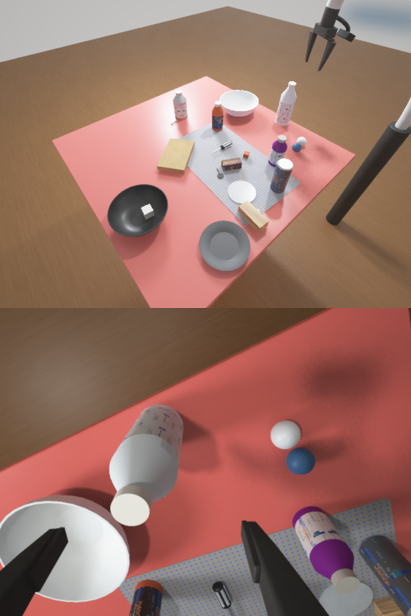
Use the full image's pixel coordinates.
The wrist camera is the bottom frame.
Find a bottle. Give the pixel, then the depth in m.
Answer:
(145,464), 0.245 m

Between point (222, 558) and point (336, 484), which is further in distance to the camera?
point (222, 558)

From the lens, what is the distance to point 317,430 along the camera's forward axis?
0.414 meters

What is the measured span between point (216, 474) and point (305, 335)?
0.224 m

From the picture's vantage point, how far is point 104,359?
1.129 metres

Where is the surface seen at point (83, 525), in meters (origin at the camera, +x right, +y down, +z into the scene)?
(-0.204, 0.107, 0.469)

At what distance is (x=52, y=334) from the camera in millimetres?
1083

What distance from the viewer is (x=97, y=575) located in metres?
0.477

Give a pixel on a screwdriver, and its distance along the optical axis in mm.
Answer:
(222, 596), 520 mm

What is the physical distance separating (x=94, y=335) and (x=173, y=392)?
899mm

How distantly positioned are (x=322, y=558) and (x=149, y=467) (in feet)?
0.906

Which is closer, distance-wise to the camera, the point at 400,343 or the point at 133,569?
the point at 400,343

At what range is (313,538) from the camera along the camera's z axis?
40.9 centimetres

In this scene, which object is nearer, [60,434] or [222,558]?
[222,558]

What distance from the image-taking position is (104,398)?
3.918 ft

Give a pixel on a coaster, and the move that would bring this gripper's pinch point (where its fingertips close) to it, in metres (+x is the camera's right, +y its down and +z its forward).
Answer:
[346,602], offset (0.297, 0.243, 0.436)

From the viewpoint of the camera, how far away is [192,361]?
1144mm

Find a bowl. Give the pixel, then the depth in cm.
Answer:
[85,552], 48.9 cm

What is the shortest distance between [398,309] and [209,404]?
0.842ft

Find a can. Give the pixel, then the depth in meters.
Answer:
[401, 579], 0.413 meters

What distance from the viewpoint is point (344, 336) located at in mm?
362

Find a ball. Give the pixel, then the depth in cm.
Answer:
[285,434], 37.5 cm

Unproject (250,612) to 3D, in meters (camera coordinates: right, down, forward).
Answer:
(0.089, 0.303, 0.572)
